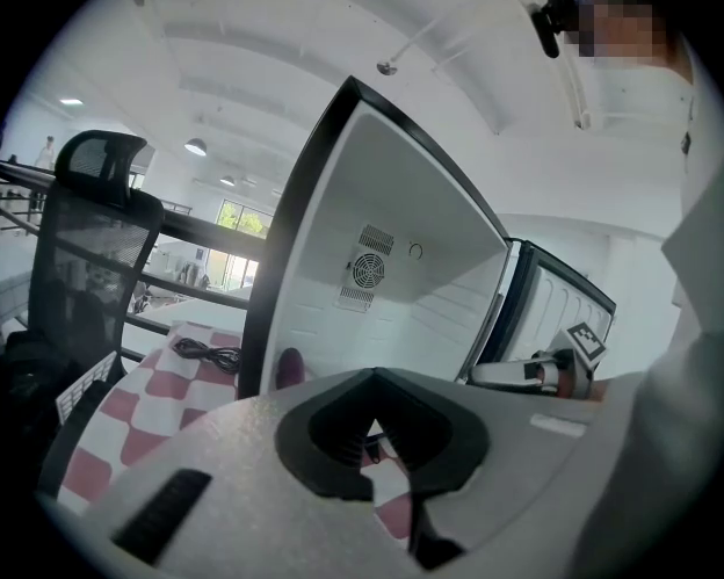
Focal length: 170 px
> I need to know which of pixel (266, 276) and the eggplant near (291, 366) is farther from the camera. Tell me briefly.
I think the eggplant near (291, 366).
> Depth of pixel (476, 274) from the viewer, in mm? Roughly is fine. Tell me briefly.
That's 362 mm.
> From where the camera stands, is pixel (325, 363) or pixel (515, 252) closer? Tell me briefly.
Going with pixel (515, 252).
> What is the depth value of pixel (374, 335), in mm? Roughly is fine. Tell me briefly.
486 mm, roughly.
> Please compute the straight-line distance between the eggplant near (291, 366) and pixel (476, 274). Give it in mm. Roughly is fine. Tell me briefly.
My estimate is 448 mm.
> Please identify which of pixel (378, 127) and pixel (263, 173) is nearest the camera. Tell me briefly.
The closer one is pixel (378, 127).
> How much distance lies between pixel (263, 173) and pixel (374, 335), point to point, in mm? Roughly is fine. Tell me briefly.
About 5309 mm.
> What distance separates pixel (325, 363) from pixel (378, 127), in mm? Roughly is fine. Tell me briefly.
Around 467 mm, point to point.
